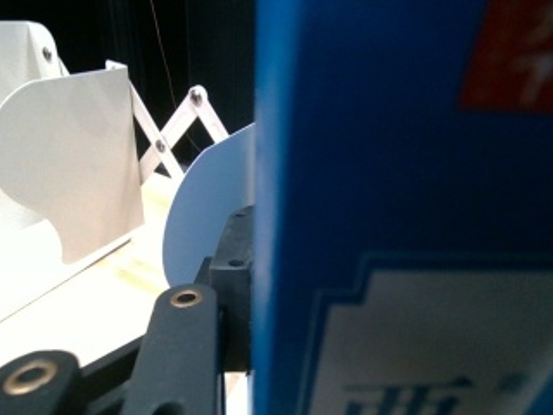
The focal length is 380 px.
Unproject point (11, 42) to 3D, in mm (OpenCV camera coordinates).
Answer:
(-204, -127, 294)

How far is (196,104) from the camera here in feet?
0.83

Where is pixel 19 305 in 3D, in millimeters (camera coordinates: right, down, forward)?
(-185, 70, 276)

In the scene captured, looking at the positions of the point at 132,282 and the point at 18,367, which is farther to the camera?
the point at 132,282

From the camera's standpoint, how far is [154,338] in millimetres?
69

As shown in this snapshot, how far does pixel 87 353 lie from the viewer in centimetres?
24.9

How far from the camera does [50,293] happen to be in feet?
0.95

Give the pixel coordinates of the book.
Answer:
(444, 173)

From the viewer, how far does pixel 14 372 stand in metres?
0.06

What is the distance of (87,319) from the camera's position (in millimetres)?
272

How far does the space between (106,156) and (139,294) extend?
10.8cm

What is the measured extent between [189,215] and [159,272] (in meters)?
0.17

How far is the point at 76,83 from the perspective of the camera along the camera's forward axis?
0.795 feet

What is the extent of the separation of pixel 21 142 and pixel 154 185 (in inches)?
8.15

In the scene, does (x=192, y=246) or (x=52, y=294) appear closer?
(x=192, y=246)

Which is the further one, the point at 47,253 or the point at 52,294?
the point at 47,253

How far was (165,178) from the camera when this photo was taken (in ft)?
1.47

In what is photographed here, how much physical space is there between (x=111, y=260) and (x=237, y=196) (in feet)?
0.66
